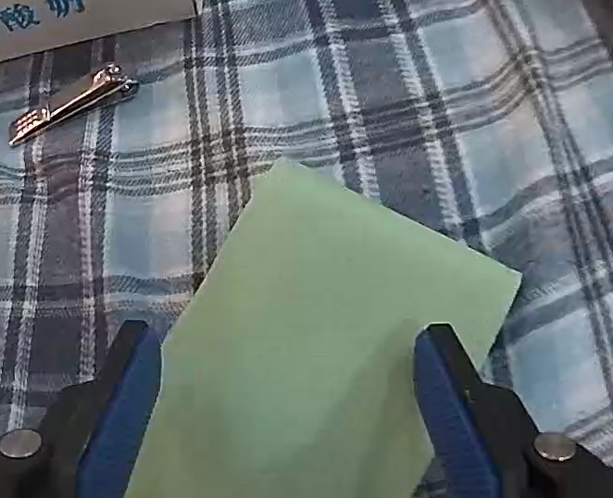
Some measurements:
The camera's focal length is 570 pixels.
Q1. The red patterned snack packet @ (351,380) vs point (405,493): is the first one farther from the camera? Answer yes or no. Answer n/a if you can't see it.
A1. n/a

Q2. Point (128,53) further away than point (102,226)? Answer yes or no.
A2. yes

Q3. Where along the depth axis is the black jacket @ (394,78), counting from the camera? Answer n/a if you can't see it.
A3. n/a

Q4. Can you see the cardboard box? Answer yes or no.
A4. yes

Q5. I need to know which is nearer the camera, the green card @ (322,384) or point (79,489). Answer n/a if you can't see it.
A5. point (79,489)

